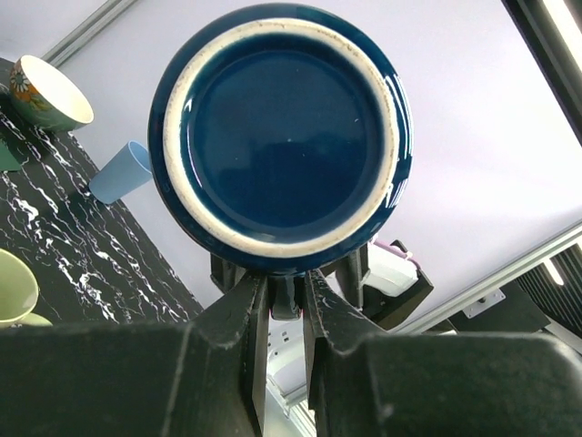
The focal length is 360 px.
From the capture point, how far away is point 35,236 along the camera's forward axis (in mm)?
536

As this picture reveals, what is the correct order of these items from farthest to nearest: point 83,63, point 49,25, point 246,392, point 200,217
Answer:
point 83,63 > point 49,25 > point 200,217 > point 246,392

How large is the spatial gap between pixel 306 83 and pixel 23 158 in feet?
2.26

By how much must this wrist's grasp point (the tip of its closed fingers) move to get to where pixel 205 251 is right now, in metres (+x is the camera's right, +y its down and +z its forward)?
(-0.214, 0.055, 0.729)

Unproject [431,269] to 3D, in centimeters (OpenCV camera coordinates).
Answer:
(34.0, 11.7, 86.4)

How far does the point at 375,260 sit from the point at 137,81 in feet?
2.36

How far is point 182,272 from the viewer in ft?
2.89

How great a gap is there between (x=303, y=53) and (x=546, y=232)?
36.84 inches

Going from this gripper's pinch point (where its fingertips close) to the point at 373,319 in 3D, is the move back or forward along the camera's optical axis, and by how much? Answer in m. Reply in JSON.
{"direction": "forward", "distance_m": 0.408}

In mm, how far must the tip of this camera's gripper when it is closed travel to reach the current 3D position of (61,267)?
534

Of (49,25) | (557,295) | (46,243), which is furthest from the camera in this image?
(557,295)

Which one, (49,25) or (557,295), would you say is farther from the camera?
(557,295)

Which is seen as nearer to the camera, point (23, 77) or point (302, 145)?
point (302, 145)

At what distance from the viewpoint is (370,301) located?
0.56 m

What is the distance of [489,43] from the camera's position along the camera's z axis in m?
0.76

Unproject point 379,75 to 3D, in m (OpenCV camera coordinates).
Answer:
(0.027, -0.044, 0.107)

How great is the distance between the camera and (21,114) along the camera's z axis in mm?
670

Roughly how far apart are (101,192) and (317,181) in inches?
29.05

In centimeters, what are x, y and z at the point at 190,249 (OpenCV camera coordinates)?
(-25.2, 6.9, 87.7)

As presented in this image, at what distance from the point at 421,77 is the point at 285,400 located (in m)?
0.85

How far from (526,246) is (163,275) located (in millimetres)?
848

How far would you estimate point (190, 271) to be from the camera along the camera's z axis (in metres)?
0.89

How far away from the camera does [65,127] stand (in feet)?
2.33

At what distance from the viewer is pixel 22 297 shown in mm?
375

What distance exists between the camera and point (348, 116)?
11.4 cm

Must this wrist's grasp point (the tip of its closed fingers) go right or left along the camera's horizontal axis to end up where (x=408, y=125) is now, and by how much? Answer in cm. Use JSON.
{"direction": "right", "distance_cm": 3.8}

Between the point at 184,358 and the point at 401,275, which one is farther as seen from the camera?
the point at 401,275
